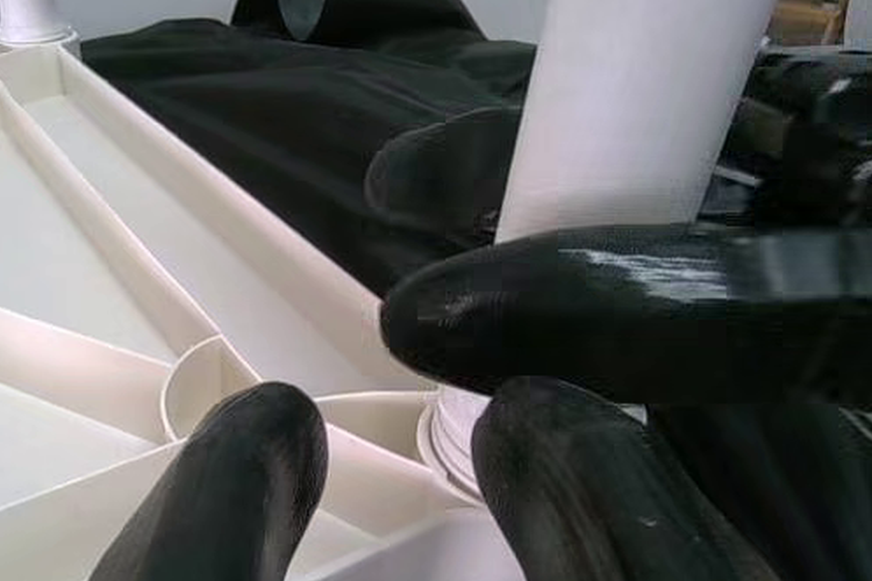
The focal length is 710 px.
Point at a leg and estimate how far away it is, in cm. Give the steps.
Position in the image: (632, 78)
Edges: (534, 74), (731, 119)
Size in pixels = √((731 - 534)² + (119 - 74)²) = 202 px
Actual size ≈ 2.7 cm
Distance = focal length · actual size / size in pixels = 710 · 2.7 / 202 = 9.5 cm
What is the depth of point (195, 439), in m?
0.084
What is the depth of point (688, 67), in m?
0.088
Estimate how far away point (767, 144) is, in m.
0.127
